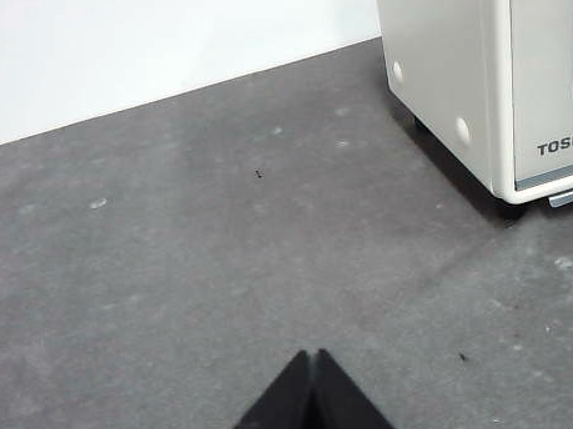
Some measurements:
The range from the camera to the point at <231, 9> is 26.5 in.
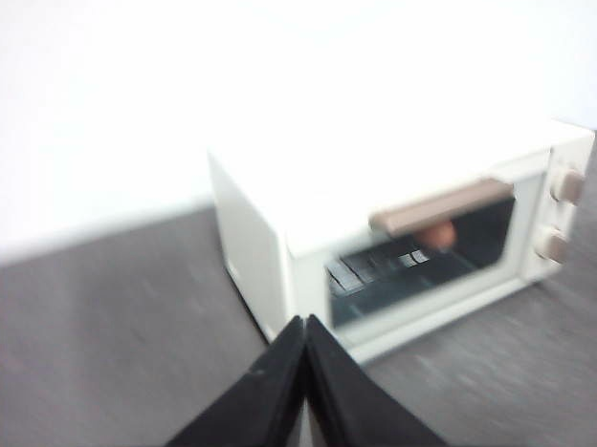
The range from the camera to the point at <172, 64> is 25.8 in.
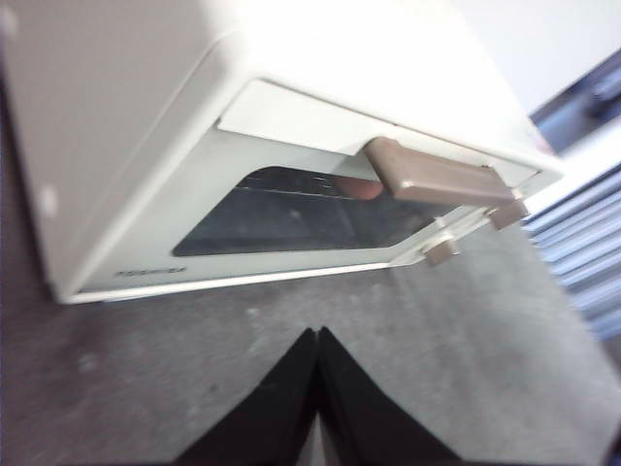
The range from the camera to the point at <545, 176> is 14.2 in.
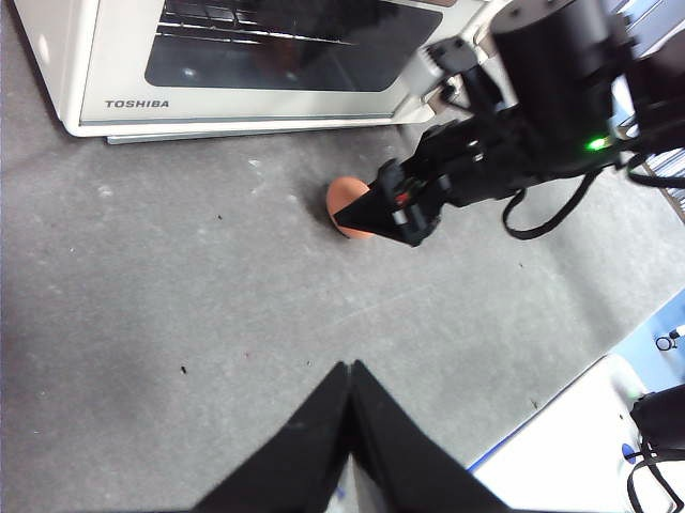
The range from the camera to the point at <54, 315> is 11.2 in.
